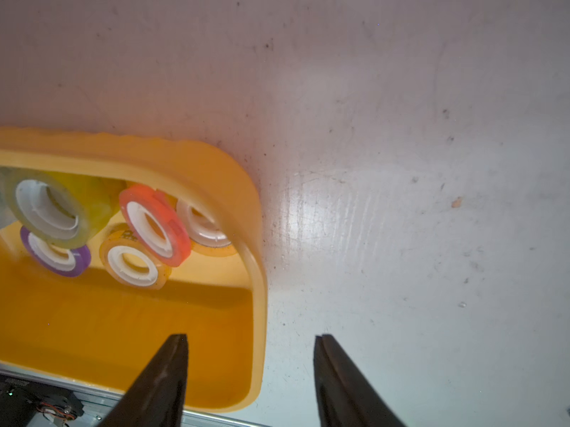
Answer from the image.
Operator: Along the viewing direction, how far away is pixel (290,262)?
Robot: 169 mm
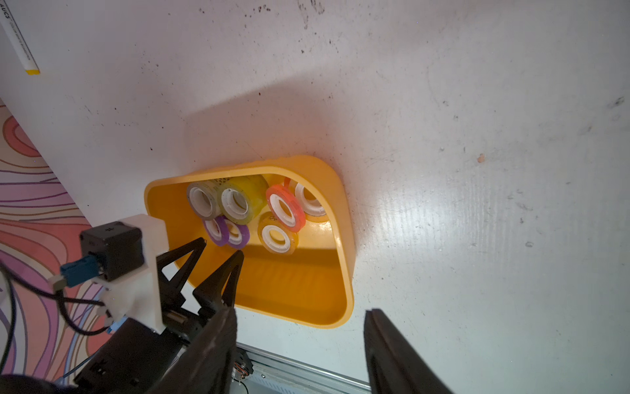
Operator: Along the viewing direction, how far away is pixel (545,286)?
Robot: 182 mm
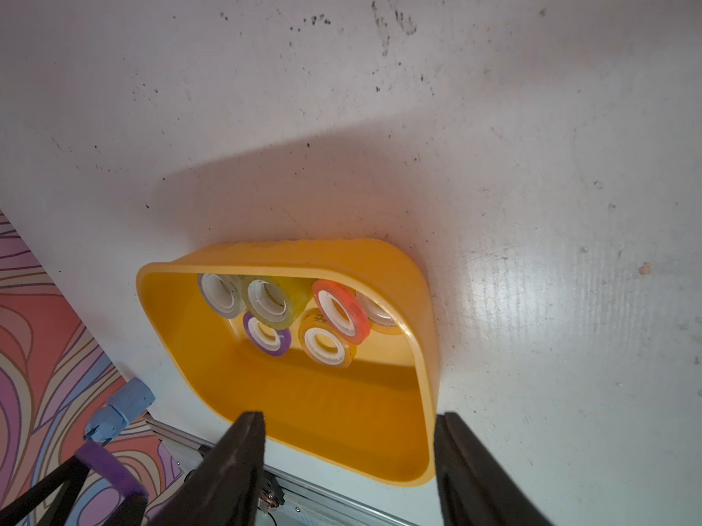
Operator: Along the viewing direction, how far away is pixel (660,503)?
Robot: 194 mm
